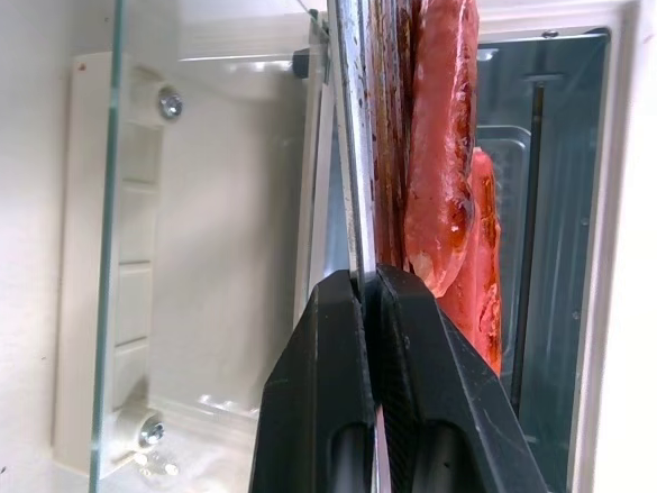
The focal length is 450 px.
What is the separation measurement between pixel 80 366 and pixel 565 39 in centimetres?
26.4

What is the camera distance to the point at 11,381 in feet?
0.458

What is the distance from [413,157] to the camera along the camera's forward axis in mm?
107

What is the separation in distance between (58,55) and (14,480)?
0.140 m

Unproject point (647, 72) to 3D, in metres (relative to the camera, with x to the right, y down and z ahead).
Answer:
(0.144, -0.079, 0.196)

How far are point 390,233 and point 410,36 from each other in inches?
2.43

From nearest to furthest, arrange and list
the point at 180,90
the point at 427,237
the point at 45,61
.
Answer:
1. the point at 427,237
2. the point at 45,61
3. the point at 180,90

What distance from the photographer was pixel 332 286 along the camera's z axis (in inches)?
3.33

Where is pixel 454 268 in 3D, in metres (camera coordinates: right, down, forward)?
(0.029, 0.005, 0.104)

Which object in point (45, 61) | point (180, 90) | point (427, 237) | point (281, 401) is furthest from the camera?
point (180, 90)

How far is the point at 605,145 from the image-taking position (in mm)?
210

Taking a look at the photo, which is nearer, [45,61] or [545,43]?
[45,61]

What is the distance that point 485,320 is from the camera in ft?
0.399

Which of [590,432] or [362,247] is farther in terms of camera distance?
[590,432]

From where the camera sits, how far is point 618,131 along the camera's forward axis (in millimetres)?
205

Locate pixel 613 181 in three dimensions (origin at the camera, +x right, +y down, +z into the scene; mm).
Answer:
(136, -31, 208)

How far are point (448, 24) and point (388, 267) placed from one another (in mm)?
71

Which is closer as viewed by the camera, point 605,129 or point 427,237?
point 427,237

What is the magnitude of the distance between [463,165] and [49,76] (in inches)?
5.46

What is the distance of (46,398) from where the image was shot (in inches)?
5.87

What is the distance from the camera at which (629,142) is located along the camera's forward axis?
20.2cm

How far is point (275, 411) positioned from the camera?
61 mm
